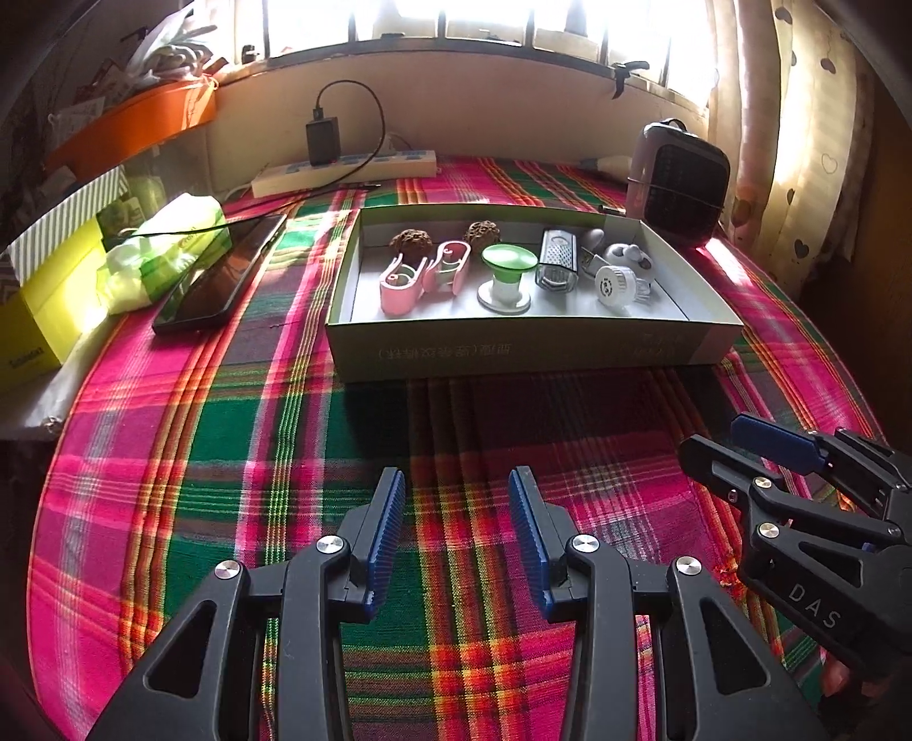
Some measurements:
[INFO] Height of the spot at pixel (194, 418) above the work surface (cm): 0.0
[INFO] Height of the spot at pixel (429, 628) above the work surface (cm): 0.0
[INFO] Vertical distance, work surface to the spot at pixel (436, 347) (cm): 2.4
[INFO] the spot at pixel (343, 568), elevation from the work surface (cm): 4.6
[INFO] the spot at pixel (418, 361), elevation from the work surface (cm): 1.6
